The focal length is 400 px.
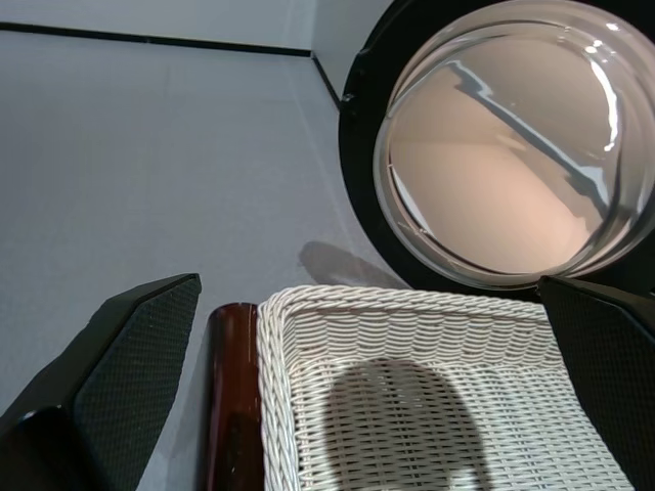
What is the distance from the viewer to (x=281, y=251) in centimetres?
85.2

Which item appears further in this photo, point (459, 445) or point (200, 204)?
point (200, 204)

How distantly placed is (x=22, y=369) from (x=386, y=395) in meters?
0.59

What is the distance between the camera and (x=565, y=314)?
99 mm

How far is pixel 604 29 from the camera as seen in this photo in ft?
1.05

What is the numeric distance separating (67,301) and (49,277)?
6.6 cm

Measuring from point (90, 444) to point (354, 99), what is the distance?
48.0 cm

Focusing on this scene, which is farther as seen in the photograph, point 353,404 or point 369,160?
point 369,160

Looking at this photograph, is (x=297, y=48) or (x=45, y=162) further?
(x=297, y=48)

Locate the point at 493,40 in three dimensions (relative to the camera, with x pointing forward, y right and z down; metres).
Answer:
(0.369, 0.157, -0.196)

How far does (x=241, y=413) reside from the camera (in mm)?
246

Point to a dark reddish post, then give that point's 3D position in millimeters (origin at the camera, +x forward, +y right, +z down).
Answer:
(229, 410), at (252, -60, 101)

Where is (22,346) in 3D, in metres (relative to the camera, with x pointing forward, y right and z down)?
(0.624, -0.475, 0.150)

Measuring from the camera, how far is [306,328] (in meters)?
0.27

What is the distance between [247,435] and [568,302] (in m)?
0.20

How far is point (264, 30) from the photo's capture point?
1.65m

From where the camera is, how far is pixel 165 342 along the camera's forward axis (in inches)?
3.53

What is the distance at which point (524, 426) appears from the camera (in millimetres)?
326
